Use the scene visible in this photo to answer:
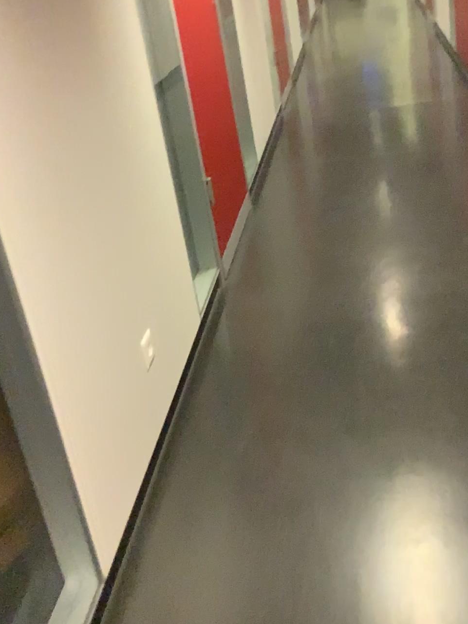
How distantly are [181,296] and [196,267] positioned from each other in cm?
38

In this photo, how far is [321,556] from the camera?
1.96 meters

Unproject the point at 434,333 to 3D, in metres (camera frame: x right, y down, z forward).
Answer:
(0.71, 0.07, 2.78)

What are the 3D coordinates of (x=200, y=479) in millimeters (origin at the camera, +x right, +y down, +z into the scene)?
(-97, 480, 2287)

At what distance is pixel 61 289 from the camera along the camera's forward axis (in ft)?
5.82

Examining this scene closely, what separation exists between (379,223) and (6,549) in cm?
235

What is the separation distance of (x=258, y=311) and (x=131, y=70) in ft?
3.76

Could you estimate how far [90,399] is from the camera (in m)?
1.89

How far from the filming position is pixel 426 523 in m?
2.00

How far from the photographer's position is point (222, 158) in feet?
12.4

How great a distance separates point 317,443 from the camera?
235 centimetres

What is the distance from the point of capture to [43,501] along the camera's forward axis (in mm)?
1817

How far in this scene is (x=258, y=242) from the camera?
12.4 ft

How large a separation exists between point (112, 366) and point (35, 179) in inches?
23.3

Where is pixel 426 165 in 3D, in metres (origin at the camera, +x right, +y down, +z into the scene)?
(1.10, -0.83, 4.38)

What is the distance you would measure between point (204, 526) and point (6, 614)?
0.53m

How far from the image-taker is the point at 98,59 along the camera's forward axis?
6.85 ft
